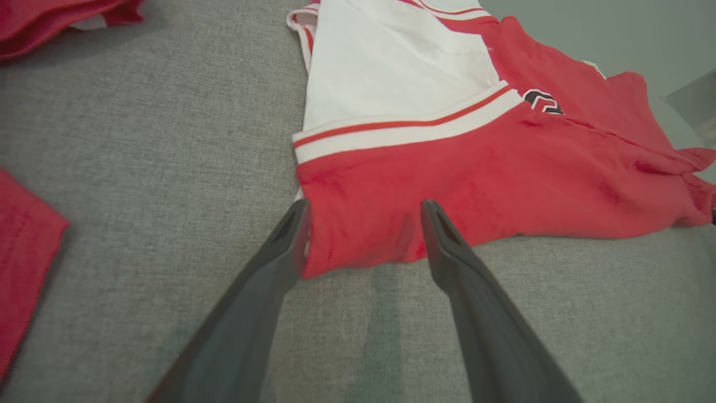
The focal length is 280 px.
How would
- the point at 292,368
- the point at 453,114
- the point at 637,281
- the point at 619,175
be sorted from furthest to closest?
the point at 619,175 > the point at 637,281 > the point at 453,114 > the point at 292,368

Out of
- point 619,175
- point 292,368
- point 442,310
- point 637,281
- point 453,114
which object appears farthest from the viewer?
point 619,175

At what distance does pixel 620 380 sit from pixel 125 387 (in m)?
0.24

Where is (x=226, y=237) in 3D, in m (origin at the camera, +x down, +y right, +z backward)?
(0.018, -0.052, -0.109)

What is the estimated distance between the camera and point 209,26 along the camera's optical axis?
0.14 m

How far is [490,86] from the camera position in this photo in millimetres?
188

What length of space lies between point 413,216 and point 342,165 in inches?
1.65

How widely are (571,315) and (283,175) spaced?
0.18 meters

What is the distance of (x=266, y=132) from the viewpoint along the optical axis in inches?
5.16

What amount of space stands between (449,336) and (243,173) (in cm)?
11.9

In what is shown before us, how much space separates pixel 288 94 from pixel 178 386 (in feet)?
0.43

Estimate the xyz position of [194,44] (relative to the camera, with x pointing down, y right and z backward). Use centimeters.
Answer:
(-7.6, -8.4, -13.7)

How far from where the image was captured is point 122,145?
0.11 m

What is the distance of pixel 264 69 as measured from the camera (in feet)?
0.48

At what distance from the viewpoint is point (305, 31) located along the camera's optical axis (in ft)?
0.53

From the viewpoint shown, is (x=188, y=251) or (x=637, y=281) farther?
(x=637, y=281)

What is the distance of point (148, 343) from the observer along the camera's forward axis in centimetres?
9.0

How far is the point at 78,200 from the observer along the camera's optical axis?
0.10 metres

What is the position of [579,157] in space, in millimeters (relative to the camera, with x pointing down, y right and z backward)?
(-25, 158, -189)

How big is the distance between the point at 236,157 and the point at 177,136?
0.086 feet

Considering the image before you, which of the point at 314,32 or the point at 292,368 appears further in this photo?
the point at 314,32

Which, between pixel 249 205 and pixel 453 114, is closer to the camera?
pixel 249 205

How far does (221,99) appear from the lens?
0.13 meters
